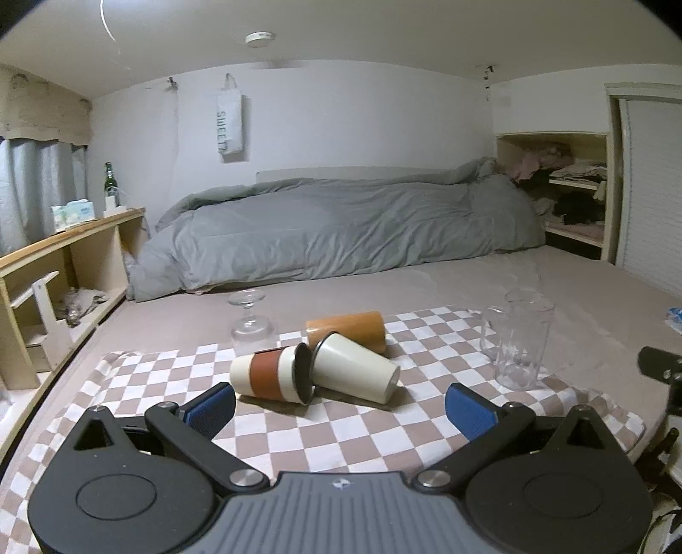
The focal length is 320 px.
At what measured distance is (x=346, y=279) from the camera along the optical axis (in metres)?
1.138

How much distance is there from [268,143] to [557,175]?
1.464m

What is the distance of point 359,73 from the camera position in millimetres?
1263

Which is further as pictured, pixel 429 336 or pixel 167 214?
pixel 167 214

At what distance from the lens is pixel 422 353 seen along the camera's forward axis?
52.1 centimetres

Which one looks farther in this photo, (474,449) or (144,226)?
(144,226)

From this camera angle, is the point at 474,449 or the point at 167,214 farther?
the point at 167,214

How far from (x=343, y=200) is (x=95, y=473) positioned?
136.3 centimetres

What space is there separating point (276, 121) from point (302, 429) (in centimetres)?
139.1

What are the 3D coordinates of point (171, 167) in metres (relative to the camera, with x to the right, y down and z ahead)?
(-0.790, -0.665, 1.221)

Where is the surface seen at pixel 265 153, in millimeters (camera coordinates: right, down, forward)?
(-356, -730, 1325)

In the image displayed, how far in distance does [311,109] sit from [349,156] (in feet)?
1.005

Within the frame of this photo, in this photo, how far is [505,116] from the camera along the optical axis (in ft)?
4.706

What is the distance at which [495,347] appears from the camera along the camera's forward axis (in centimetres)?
51.7

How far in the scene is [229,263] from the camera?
1.054 metres

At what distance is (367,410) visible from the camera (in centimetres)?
40.5

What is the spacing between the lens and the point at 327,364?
16.19 inches

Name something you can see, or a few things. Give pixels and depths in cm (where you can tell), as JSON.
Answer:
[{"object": "checkered cloth", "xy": [341, 431], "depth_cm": 37.1}, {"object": "orange tumbler", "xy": [348, 330]}, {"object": "bed", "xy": [490, 281], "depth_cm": 102.6}]
